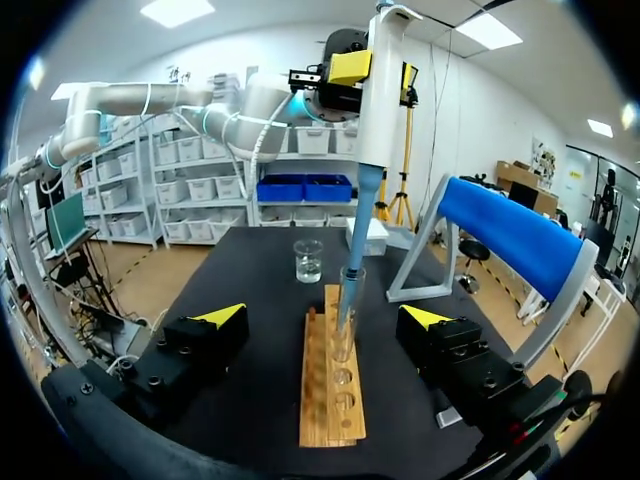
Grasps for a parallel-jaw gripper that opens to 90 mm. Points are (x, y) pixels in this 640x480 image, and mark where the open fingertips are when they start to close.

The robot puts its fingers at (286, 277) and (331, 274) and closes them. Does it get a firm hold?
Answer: No

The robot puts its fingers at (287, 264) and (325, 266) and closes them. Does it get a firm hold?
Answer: Yes

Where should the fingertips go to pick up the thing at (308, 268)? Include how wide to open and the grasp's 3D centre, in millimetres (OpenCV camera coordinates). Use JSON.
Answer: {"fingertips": [[288, 264], [329, 262]], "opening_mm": 90, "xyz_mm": [-34, 64, 460]}

